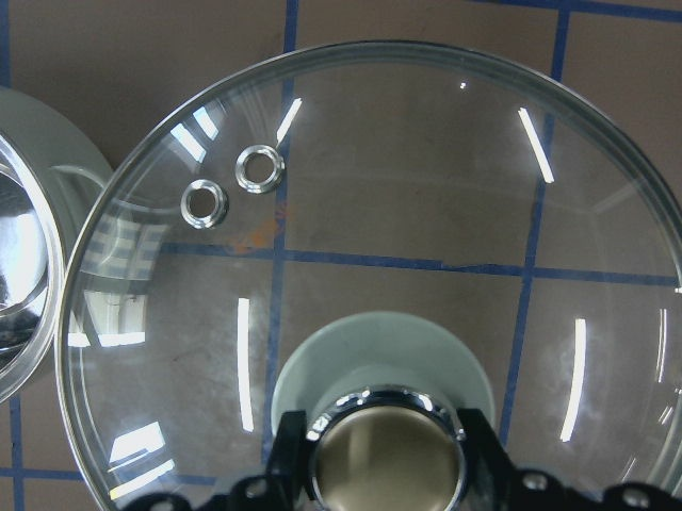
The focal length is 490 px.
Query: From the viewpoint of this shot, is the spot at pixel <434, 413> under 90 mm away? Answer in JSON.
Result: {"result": false}
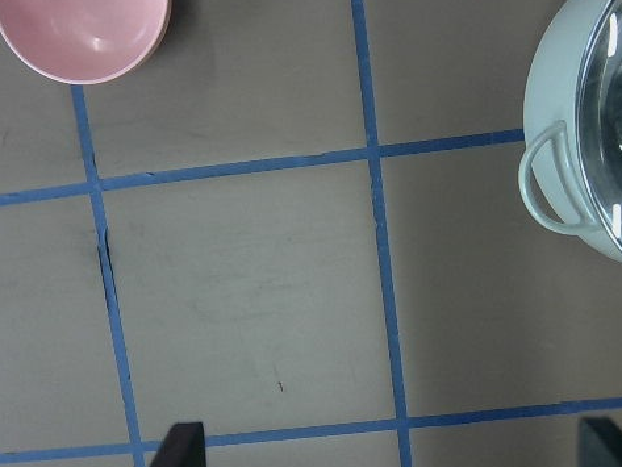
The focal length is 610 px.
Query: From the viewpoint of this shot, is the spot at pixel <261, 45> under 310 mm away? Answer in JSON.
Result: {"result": false}
